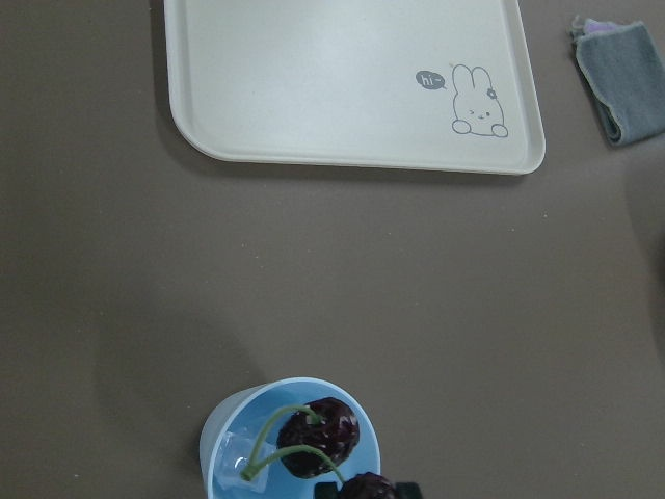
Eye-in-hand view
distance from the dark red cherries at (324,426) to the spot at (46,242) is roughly 0.172 meters
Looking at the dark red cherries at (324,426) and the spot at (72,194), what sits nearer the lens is the dark red cherries at (324,426).
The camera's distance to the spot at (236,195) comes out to 0.299 meters.
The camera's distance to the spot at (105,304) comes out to 0.257 meters.
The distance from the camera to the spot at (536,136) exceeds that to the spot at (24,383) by 0.180 meters.
